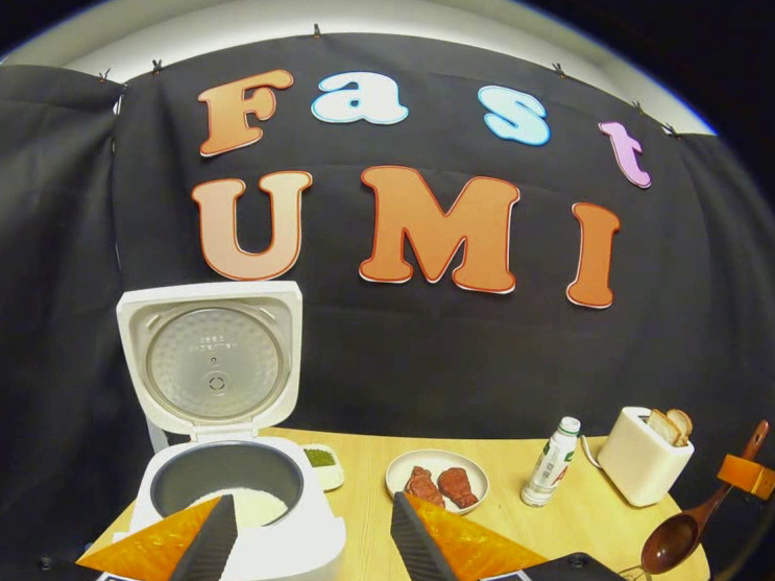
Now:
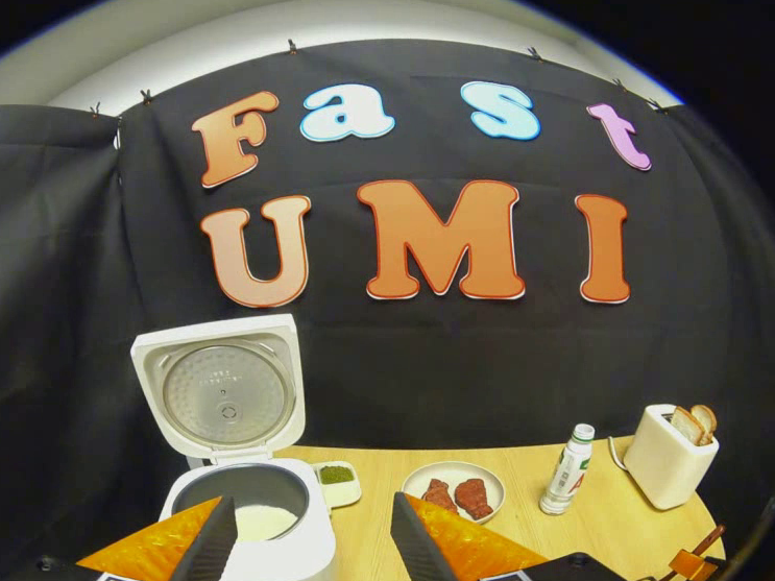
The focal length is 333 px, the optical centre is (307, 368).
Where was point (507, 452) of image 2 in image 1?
[486, 443]
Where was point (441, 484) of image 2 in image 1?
[424, 472]
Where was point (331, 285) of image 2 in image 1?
[321, 264]
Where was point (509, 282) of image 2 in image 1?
[501, 277]
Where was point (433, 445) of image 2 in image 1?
[412, 433]
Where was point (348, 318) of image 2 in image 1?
[336, 298]
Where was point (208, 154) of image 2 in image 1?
[211, 124]
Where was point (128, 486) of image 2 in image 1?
[92, 461]
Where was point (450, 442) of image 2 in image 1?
[428, 430]
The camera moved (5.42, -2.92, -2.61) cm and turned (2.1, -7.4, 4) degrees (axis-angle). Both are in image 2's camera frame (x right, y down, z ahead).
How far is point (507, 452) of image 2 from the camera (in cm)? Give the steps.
Same point in image 1: (486, 443)
Lens distortion: too large to triangulate
Estimated depth ~ 66.8 cm
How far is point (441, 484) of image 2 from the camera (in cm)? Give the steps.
Same point in image 1: (424, 472)
Lens distortion: too large to triangulate
Estimated depth ~ 58.3 cm
